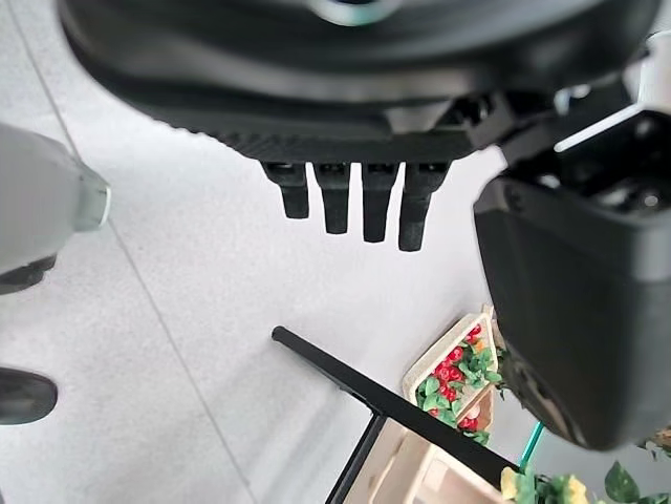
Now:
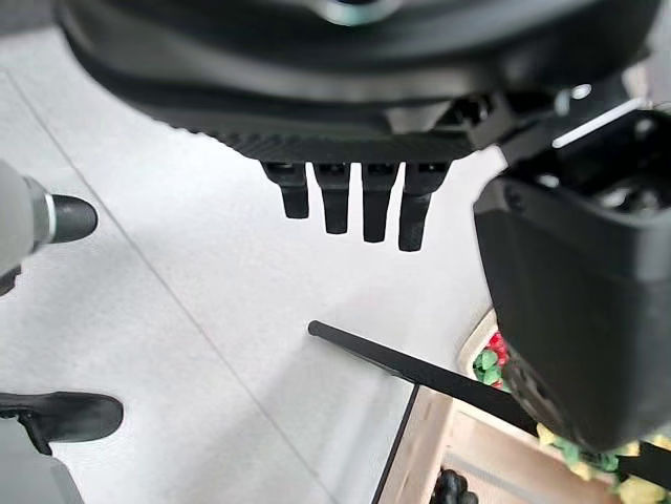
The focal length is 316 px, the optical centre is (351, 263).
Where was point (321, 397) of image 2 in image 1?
[269, 404]
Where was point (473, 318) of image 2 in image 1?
[422, 345]
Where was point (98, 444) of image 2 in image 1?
[20, 429]
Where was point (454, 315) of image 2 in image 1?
[407, 340]
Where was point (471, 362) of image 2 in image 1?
[415, 387]
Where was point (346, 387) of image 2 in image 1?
[295, 398]
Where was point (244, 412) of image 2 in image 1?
[189, 411]
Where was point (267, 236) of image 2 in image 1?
[252, 234]
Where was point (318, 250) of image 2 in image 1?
[298, 256]
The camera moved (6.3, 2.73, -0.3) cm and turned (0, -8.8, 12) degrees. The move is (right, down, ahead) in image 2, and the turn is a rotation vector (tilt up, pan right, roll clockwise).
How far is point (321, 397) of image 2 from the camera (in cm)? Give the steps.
Match in image 1: (269, 404)
Lens distortion: small
Without the rotation = (269, 404) rotated by (0, 8.8, -12) degrees = (349, 410)
Disparity in x = 349 - 321 = 28 px
Pixels from centre = 349 - 351 = -2 px
Depth = (focal length * move right - pixels from centre * move ahead) / disparity = (316 * 6.3 - (-2) * (-0.3)) / 28 = (1990.8 - 0.6) / 28 = 1990.2 / 28 = 71.1 cm
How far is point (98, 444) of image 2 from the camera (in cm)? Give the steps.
Match in image 1: (20, 429)
Lens distortion: too large to triangulate
Depth ≈ 46.9 cm
